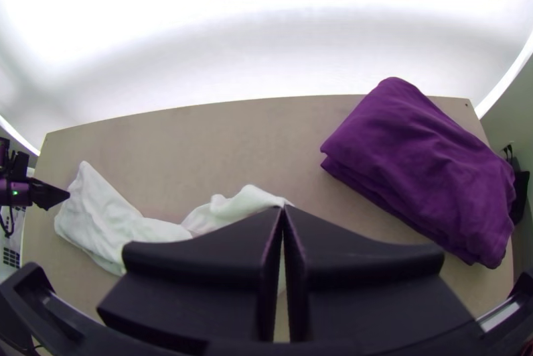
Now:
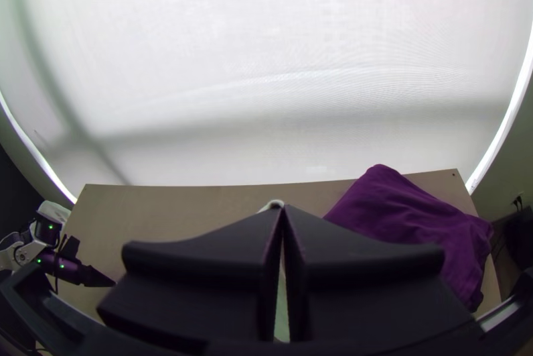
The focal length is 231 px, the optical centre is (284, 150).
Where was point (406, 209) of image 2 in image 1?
[434, 135]
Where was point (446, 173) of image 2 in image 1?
[459, 102]
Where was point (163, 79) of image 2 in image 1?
out of view
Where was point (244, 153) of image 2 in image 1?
[219, 63]
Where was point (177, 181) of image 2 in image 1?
[141, 109]
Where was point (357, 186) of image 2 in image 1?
[370, 100]
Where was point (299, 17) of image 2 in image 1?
out of view
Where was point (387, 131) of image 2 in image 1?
[395, 43]
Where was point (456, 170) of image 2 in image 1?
[468, 100]
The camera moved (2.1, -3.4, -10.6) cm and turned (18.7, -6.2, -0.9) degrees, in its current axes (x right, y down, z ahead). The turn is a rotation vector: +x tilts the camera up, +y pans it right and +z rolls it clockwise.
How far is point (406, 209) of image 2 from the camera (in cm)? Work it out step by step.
In image 1: (434, 135)
Lens distortion: too large to triangulate
Depth by eye ≈ 33.1 cm
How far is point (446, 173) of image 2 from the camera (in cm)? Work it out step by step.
In image 1: (459, 102)
Lens distortion: too large to triangulate
Depth by eye ≈ 46.0 cm
